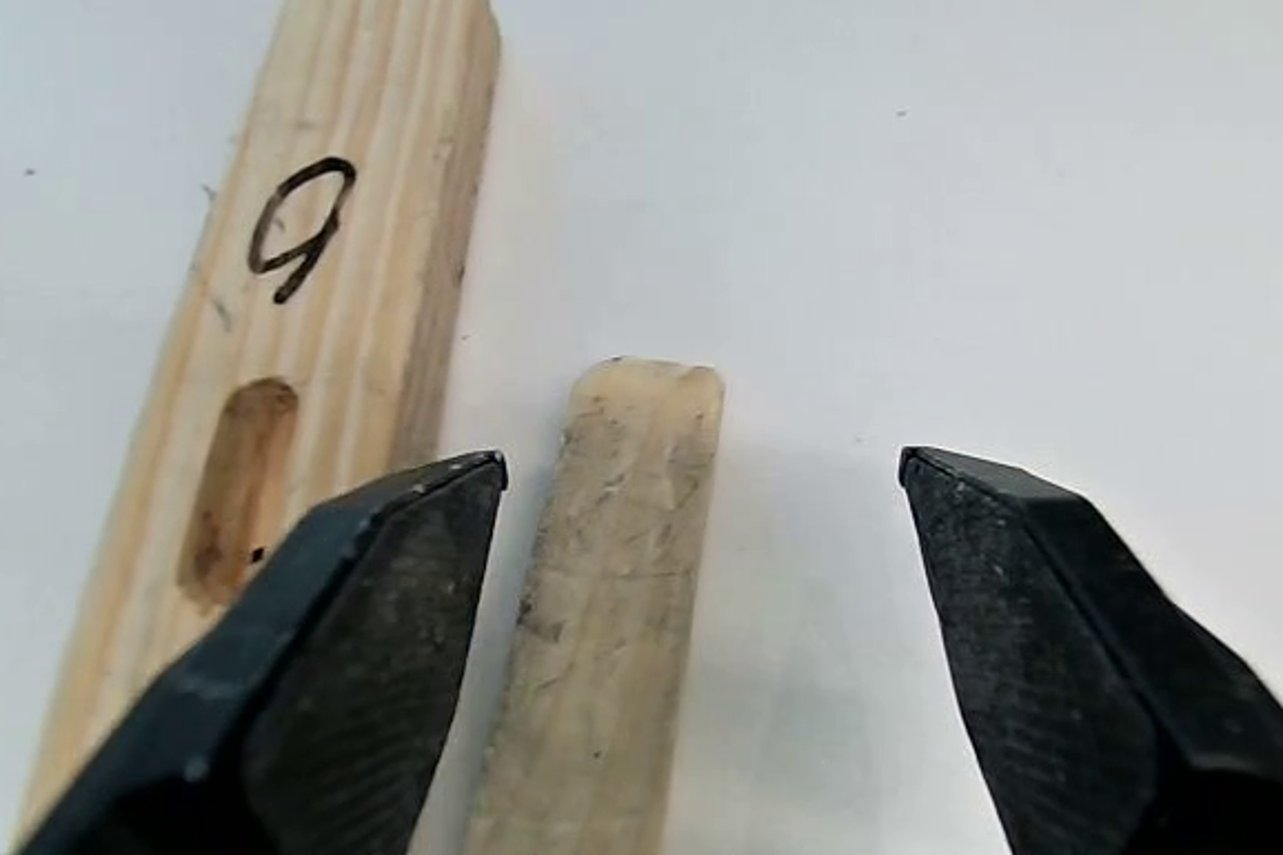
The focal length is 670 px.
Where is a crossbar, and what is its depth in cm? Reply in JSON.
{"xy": [611, 636], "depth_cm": 10.3}
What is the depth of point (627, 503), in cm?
11.0
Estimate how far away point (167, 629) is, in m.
0.097
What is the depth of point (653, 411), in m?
0.117
